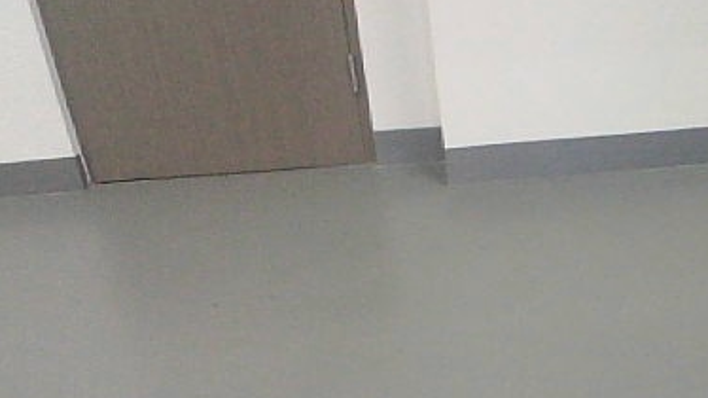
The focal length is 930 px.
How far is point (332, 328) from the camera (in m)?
1.955
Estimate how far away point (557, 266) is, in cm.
213.9
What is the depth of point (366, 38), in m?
2.725
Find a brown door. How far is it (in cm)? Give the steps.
Pixel: (194, 21)
Edge pixels: (43, 29), (353, 3)
Size in the image = √((353 − 43)² + (29 − 3)²) = 311 px
Actual size ≈ 88.4 cm
Depth = focal length × actual size ÷ size in the image = 930 × 88.4 ÷ 311 = 264.3 cm
